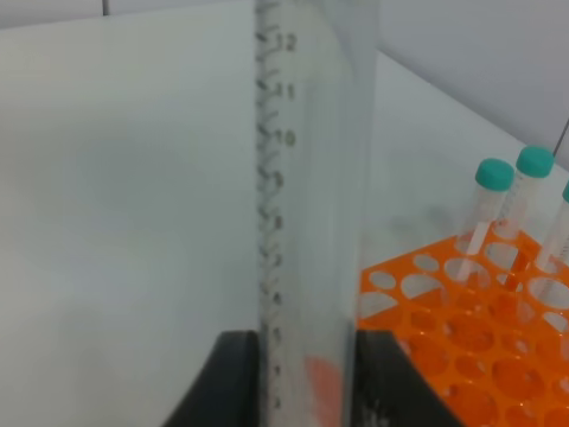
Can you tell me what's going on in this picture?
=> A dark gripper is at the bottom of the view with a tall, pale, see-through piece with graduated markings rising in front of it, and beside it a rack holding a few capped tubes sits on a white surface.
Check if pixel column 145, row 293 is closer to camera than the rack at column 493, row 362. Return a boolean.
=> false
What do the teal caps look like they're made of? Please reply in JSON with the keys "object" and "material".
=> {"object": "teal caps", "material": "plastic"}
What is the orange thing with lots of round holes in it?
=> It is a rack for holding tubes.
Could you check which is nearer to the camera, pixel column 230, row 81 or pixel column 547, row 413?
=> pixel column 547, row 413
